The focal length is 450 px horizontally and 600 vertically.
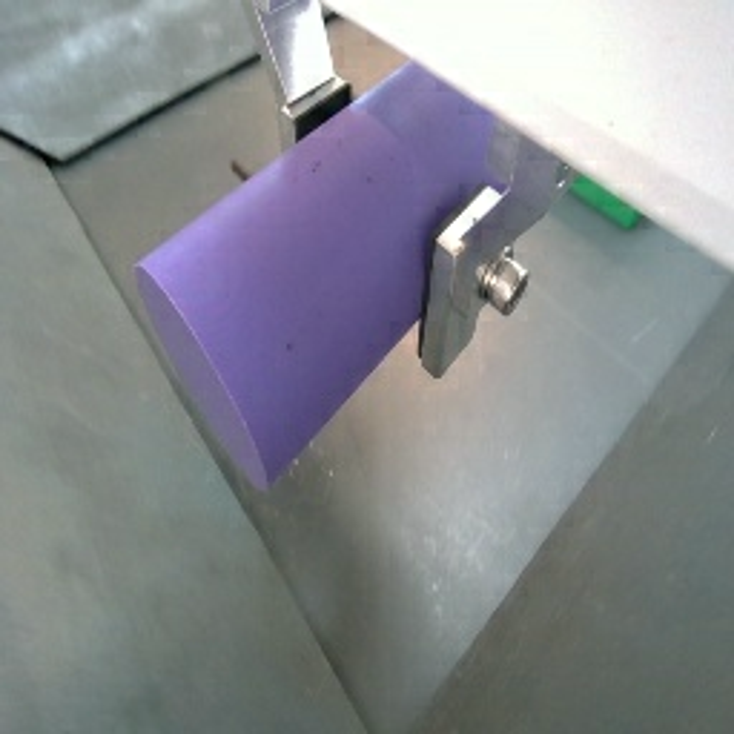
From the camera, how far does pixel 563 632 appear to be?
200 mm

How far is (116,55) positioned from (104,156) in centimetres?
8.4

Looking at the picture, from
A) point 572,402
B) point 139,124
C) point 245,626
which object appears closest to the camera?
point 245,626

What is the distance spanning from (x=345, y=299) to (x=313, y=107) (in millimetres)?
60

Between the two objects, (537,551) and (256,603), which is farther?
(537,551)

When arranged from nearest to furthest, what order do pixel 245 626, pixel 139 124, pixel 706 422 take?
pixel 245 626, pixel 706 422, pixel 139 124

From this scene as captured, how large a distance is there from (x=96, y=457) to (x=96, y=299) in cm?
13.6

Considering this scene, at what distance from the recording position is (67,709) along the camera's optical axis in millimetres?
153

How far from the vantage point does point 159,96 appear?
0.485 m

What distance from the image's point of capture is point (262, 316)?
0.096 m

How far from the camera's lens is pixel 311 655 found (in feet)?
0.732

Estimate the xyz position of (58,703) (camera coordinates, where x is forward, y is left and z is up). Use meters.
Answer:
(0.153, 0.103, -0.087)

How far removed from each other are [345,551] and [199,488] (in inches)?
3.51

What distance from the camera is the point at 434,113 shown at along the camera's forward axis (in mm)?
126

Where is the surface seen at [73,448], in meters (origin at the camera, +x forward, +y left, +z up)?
(0.228, 0.147, -0.032)

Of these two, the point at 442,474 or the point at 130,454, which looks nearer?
the point at 130,454

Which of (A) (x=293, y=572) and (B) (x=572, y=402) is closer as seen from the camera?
(A) (x=293, y=572)

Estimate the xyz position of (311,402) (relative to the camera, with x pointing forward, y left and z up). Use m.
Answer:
(0.104, 0.011, -0.006)

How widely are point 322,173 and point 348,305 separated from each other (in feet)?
0.089

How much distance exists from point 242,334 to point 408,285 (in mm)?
45

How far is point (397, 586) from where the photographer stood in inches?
9.92

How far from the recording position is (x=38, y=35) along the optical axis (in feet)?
1.454

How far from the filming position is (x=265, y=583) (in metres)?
0.237
